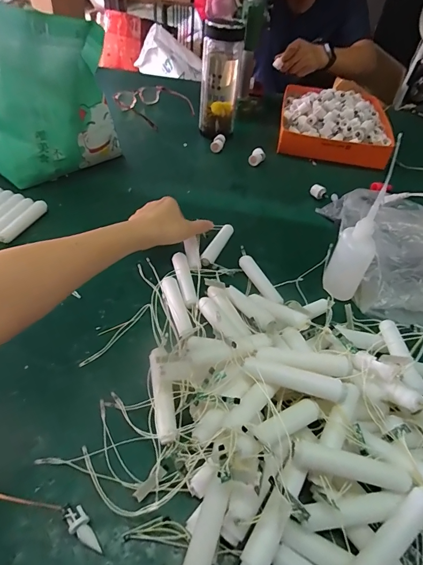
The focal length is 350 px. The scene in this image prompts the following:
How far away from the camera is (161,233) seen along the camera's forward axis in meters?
0.412

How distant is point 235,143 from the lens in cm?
78.3

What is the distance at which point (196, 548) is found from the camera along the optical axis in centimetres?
25.3

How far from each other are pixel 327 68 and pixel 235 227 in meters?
0.646

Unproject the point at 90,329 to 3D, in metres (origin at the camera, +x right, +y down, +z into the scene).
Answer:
(-0.140, 0.055, 0.409)

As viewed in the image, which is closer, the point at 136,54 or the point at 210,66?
the point at 210,66

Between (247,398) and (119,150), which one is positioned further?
(119,150)

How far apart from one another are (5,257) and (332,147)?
25.65 inches

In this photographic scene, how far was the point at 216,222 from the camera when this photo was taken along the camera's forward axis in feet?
1.811

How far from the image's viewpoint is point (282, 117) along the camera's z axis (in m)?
0.781

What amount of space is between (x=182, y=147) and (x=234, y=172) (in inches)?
5.61

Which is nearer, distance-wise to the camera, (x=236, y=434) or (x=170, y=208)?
(x=236, y=434)

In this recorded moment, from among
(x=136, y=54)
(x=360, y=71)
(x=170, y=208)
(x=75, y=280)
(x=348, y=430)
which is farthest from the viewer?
(x=136, y=54)

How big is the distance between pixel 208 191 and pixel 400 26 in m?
2.453

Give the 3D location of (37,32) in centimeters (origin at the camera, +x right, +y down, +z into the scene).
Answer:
(-22.4, -32.0, 45.5)

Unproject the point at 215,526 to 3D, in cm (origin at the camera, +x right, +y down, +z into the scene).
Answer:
(0.3, 17.8, 25.9)

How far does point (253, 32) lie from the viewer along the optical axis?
73.7 centimetres

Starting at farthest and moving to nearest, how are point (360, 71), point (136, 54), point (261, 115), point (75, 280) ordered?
1. point (136, 54)
2. point (360, 71)
3. point (261, 115)
4. point (75, 280)

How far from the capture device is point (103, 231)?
363 millimetres

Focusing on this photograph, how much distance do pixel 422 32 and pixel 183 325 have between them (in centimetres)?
227.3

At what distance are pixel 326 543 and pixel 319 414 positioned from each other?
0.092 metres

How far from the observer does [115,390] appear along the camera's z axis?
0.354 m

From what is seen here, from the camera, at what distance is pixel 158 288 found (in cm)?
44.4
